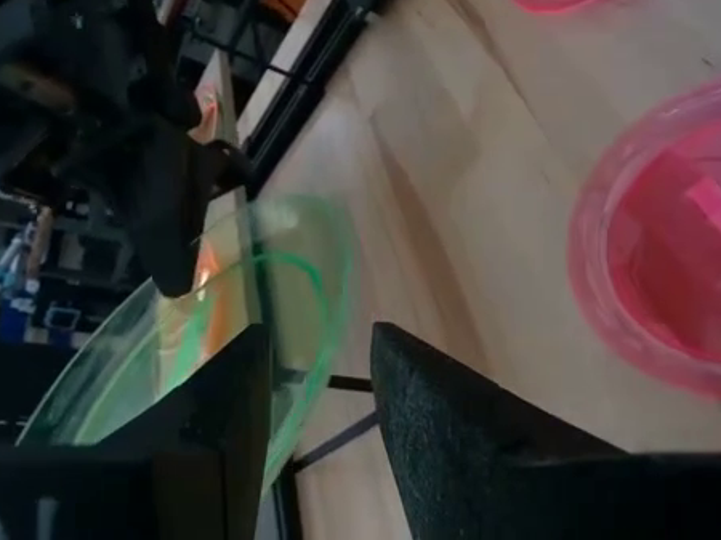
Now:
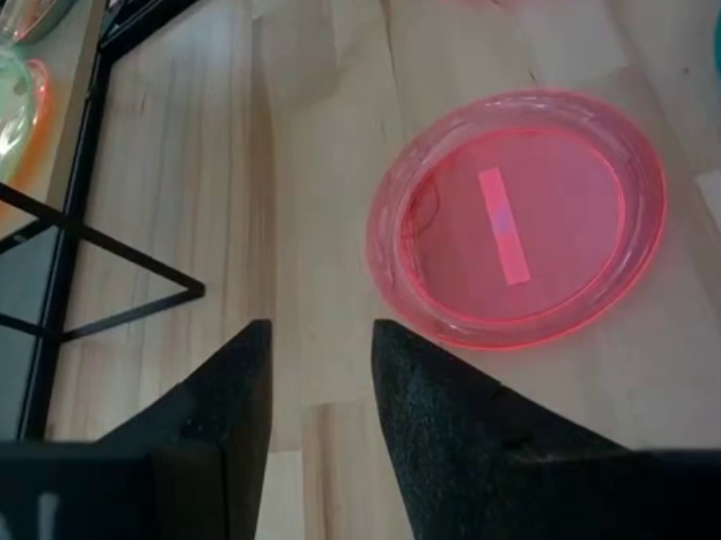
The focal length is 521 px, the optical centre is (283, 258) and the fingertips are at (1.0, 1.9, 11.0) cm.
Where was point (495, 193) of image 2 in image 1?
[720, 206]
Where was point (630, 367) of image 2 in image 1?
out of view
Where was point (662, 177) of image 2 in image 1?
out of view
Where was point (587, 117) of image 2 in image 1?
out of view
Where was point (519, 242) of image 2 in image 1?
out of view
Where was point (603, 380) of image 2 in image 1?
out of view
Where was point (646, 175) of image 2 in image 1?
out of view
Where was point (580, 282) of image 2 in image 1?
out of view
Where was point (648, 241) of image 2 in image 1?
out of view
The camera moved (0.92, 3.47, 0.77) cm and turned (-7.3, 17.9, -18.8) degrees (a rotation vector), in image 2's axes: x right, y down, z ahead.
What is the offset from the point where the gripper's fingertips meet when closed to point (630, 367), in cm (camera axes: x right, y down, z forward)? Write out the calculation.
In image 1: out of view, so can't triangulate
Estimated depth ≈ 23.8 cm
Right of the camera = (x - centre x) * depth / focal length = (630 - 283) * 23.8 / 521 = 15.9 cm
Down from the camera = (y - centre y) * depth / focal length = (367 - 258) * 23.8 / 521 = 5.0 cm
Offset = (right, down, depth) - fingertips = (15.9, 5.0, 23.8) - (1.0, 1.9, 11.0) = (14.9, 3.1, 12.8) cm
Would the fingertips close on that exact spot? no
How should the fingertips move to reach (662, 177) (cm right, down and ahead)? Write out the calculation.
In image 1: out of view, so can't triangulate
Estimated depth ≈ 24.8 cm
Right of the camera ≈ 18.3 cm
Down from the camera ≈ -4.0 cm
Offset = (right, down, depth) - fingertips = (18.3, -4.0, 24.8) - (1.0, 1.9, 11.0) = (17.3, -5.9, 13.8) cm
Would the fingertips close on that exact spot? no
